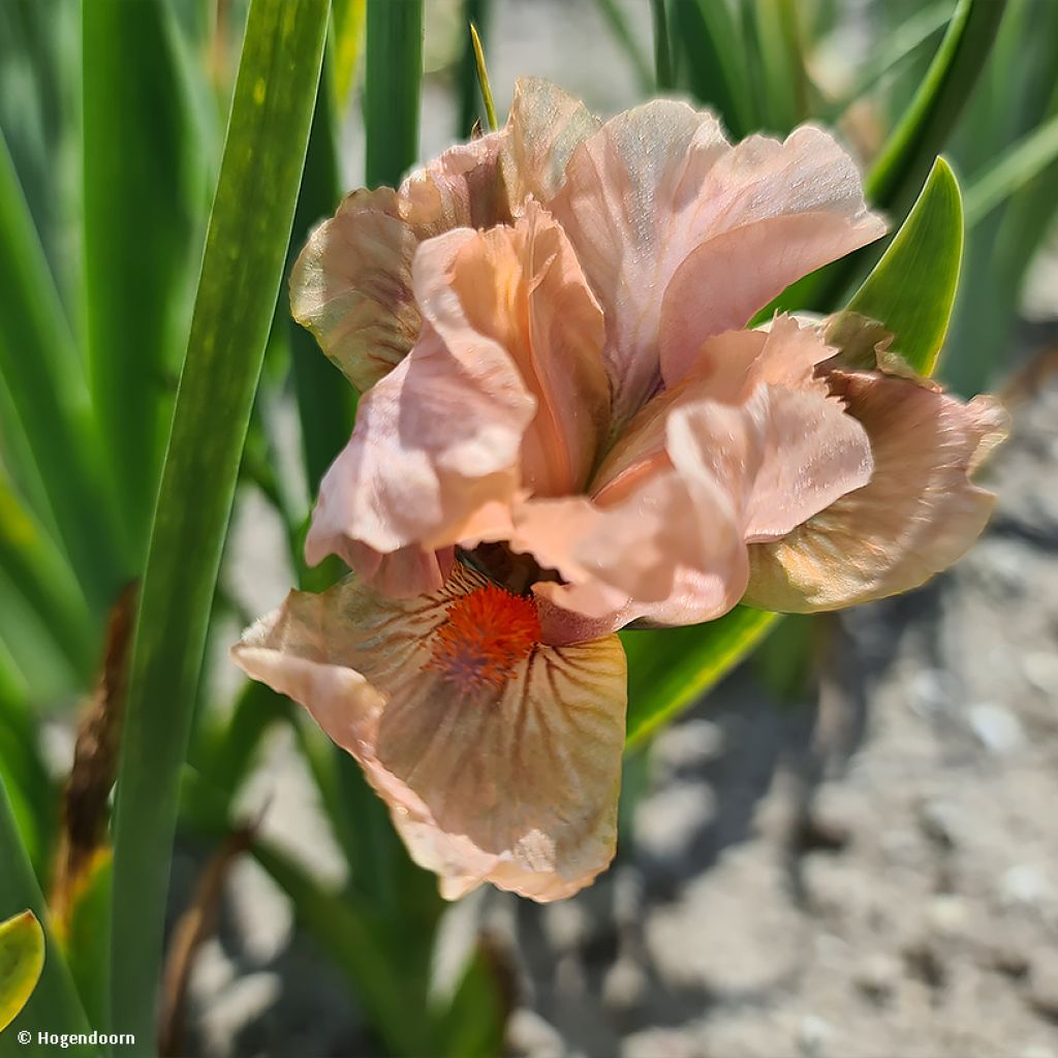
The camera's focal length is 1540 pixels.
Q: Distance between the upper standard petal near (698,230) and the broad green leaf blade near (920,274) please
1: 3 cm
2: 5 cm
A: 1
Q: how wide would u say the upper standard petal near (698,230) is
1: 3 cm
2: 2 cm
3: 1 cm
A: 1
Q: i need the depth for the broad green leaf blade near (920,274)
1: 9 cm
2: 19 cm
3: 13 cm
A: 2
